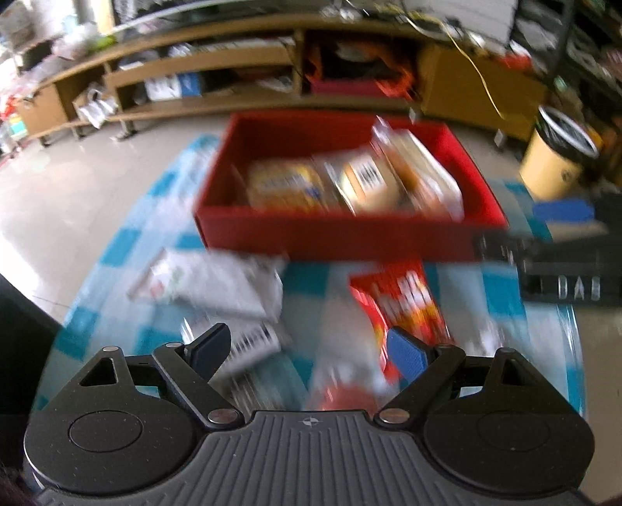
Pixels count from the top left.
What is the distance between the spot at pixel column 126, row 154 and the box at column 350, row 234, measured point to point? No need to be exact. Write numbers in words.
one thousand twenty-two millimetres

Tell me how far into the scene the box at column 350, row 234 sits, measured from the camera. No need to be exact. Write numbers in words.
two hundred thirty-nine millimetres

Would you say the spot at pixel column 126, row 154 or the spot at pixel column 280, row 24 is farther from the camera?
the spot at pixel column 126, row 154

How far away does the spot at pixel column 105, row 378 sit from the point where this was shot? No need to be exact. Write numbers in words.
seventy-one millimetres

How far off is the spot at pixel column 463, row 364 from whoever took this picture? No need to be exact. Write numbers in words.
eighty-five millimetres

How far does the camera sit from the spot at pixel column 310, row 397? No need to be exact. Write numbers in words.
two hundred seven millimetres

